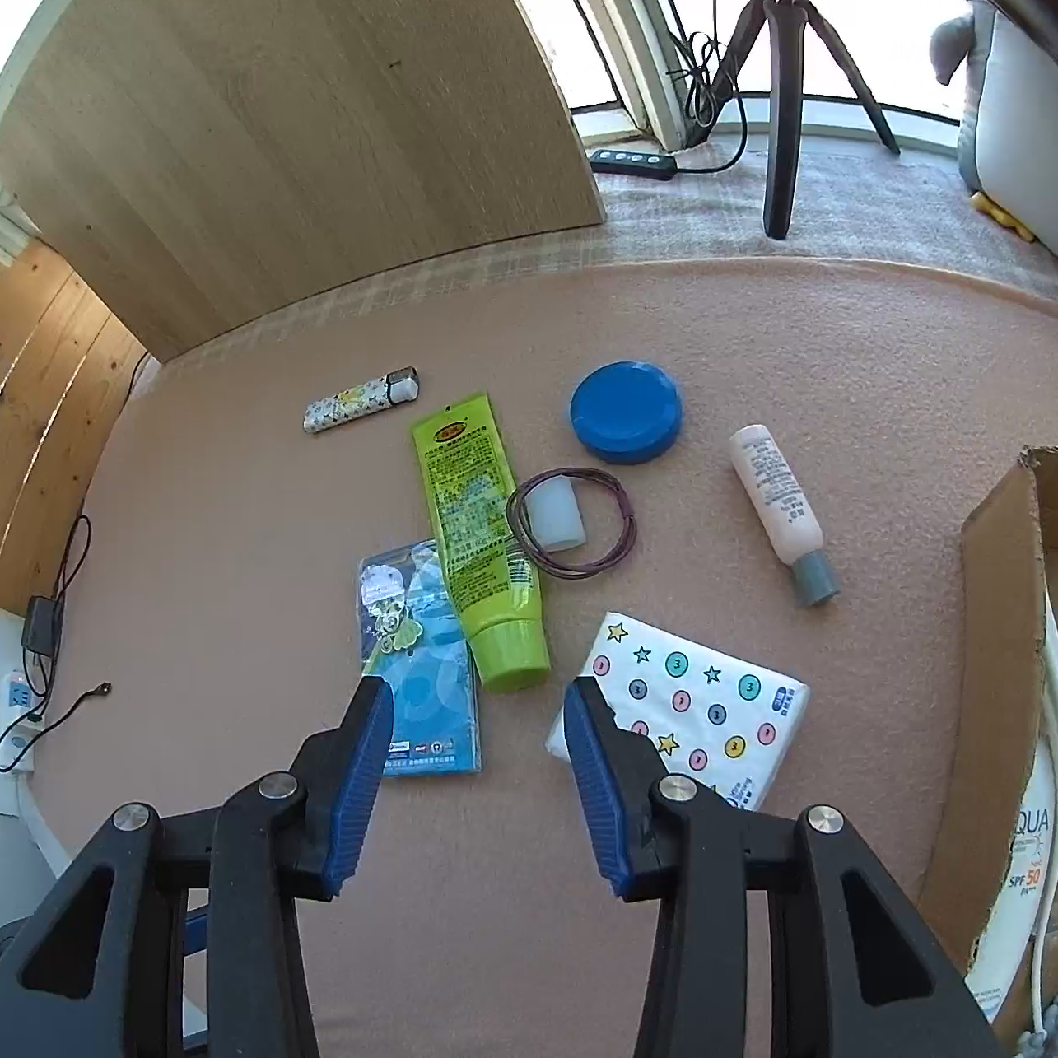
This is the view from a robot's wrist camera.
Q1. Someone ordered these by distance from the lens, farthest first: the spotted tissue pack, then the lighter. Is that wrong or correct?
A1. wrong

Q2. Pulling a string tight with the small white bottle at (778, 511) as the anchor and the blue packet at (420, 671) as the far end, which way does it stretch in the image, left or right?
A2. left

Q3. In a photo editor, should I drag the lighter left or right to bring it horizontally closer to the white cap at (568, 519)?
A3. right

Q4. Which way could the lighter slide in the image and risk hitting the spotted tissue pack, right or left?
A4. right

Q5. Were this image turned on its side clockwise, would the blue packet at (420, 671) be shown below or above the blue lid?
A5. above

